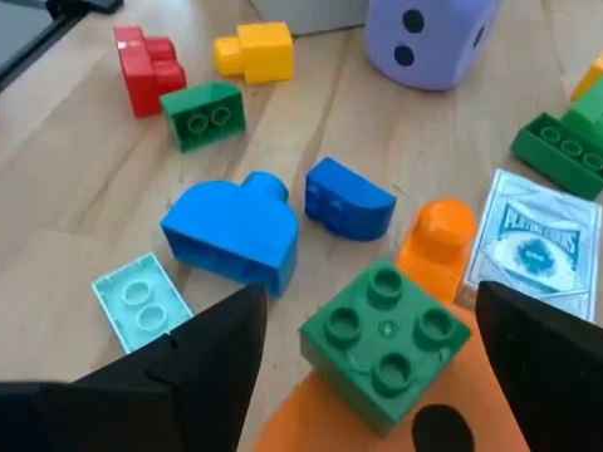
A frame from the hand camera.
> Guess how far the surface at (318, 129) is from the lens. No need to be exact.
29 cm.
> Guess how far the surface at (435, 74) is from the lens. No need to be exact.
30 cm.
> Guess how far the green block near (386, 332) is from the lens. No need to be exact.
10 cm.
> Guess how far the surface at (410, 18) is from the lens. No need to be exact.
28 cm.
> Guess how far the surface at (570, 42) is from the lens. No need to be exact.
37 cm.
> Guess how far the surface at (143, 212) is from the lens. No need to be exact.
24 cm.
